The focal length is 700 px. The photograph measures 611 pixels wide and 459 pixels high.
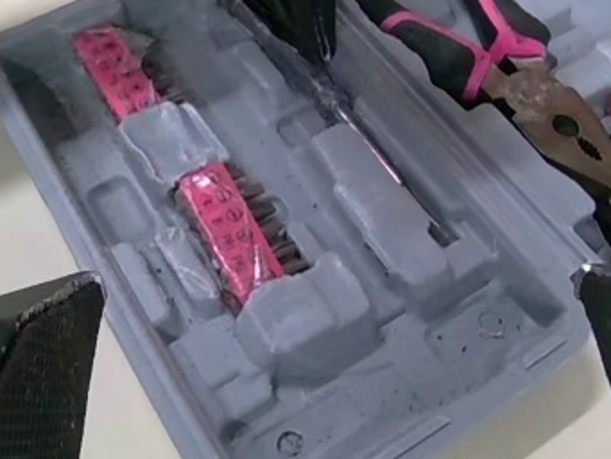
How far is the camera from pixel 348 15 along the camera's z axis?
264 millimetres

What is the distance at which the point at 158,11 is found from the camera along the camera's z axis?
270mm

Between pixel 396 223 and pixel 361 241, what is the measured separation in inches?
0.49

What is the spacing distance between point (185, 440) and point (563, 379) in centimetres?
11.0

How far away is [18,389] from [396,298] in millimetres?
156

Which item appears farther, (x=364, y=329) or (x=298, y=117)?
(x=298, y=117)

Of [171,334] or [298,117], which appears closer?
[171,334]

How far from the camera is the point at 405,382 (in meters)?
0.205

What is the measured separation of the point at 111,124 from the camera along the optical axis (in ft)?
0.807

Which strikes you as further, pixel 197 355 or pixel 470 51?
pixel 470 51

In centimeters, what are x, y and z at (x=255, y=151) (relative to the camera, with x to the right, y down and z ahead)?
(-1.8, -2.6, 24.1)

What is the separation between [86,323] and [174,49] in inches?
7.54

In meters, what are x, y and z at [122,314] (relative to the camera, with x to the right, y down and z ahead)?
(-0.054, 0.025, 0.203)

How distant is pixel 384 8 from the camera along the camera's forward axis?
266 mm

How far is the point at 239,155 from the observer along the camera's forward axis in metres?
0.240

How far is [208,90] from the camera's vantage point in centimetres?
25.5

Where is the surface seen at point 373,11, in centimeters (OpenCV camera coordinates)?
(2.5, -8.2, 26.7)

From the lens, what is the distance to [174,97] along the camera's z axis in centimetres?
24.8

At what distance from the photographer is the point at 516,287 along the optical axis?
8.54 inches

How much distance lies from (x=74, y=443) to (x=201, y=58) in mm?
200

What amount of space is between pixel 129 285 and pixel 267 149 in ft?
0.221
